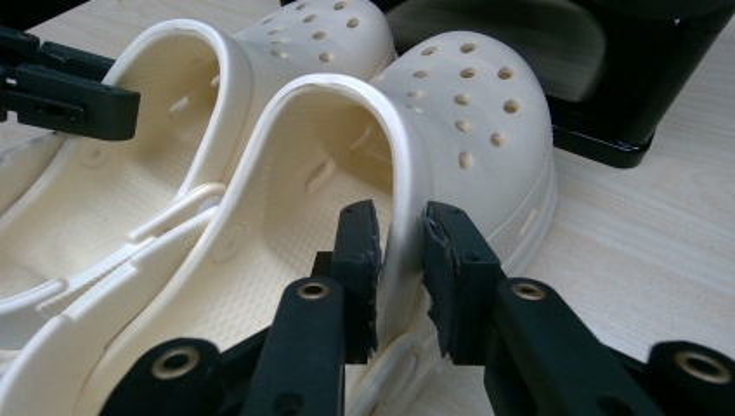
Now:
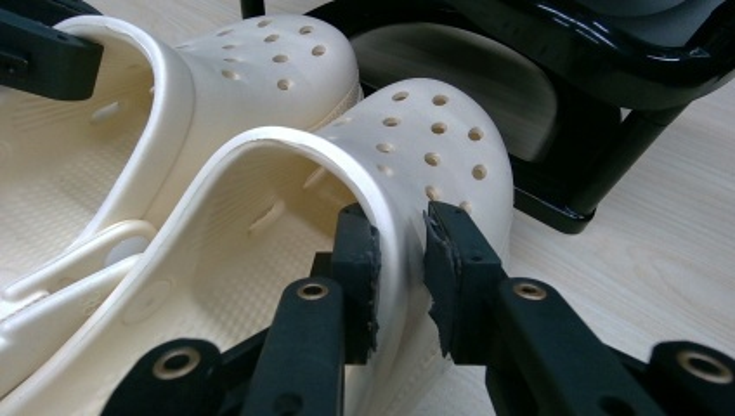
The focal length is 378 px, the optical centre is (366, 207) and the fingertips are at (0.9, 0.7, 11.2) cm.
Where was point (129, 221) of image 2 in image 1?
[209, 183]
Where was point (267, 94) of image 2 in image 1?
[312, 67]
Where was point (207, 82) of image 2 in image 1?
[260, 61]
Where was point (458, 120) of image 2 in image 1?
[487, 63]
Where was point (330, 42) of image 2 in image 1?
[363, 13]
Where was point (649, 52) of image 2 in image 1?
out of view
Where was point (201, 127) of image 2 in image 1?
[259, 101]
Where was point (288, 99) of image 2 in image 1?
[329, 70]
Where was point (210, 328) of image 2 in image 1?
[281, 269]
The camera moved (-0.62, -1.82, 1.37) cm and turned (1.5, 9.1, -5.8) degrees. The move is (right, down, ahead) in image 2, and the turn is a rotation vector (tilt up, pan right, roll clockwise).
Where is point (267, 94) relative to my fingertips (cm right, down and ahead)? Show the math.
Match in image 1: (312, 67)
Lens distortion: small
With the camera's turn undone = (312, 67) rotated by (-1.5, -9.1, 5.8) degrees = (264, 66)
Shift in y = 66 - 94 = -28 px
Pixels from centre = 66 - 207 = -141 px
Depth = (focal length · move down - pixels from centre · move ahead) / shift = (378 · (-1.82) - (-141) · 1.37) / (-28) = (-687.96 - (-193.17)) / (-28) = -494.79 / (-28) = 17.7 cm
Right of the camera = (x - centre x) · depth / focal length = (267 - 366) · 17.7 / 378 = -4.6 cm
Down from the camera = (y - centre y) · depth / focal length = (94 - 207) · 17.7 / 378 = -5.3 cm
Offset = (right, down, depth) - fingertips = (-4.6, -5.3, 17.7) - (0.9, 0.7, 11.2) = (-5.5, -6.0, 6.5) cm
Would the fingertips close on that exact spot? no
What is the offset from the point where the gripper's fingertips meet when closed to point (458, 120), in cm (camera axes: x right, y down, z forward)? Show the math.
Match in image 1: (487, 63)
Lens distortion: small
With the camera's turn undone = (487, 63) rotated by (-1.5, -9.1, 5.8) degrees = (435, 89)
Shift in y = 89 - 120 = -31 px
Pixels from centre = 89 - 207 = -118 px
Depth = (focal length · move down - pixels from centre · move ahead) / shift = (378 · (-1.82) - (-118) · 1.37) / (-31) = (-687.96 - (-161.66)) / (-31) = -526.3 / (-31) = 17.0 cm
Right of the camera = (x - centre x) · depth / focal length = (458 - 366) · 17.0 / 378 = 4.1 cm
Down from the camera = (y - centre y) · depth / focal length = (120 - 207) · 17.0 / 378 = -3.9 cm
Offset = (right, down, depth) - fingertips = (4.1, -3.9, 17.0) - (0.9, 0.7, 11.2) = (3.2, -4.6, 5.8) cm
Would the fingertips close on that exact spot? no
